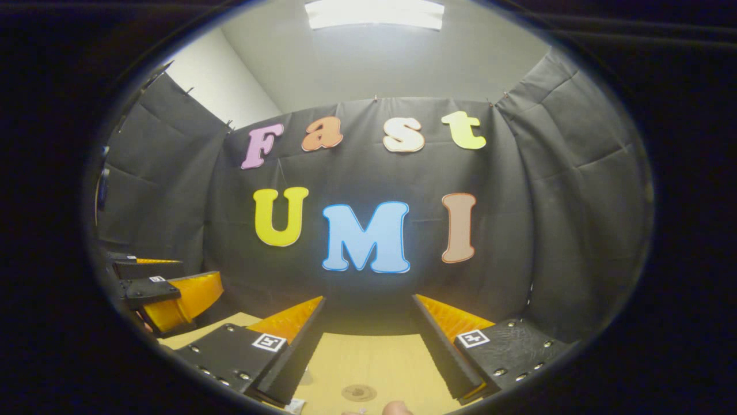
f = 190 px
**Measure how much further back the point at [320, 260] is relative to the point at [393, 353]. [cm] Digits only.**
20.0

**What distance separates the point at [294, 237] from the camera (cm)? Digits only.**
73.6

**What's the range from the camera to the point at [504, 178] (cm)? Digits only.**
62.8

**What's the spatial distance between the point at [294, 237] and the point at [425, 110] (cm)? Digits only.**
91.6

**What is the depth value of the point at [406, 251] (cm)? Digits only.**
64.5

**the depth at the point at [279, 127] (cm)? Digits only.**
85.7

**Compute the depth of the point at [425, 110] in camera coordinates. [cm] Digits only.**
75.1

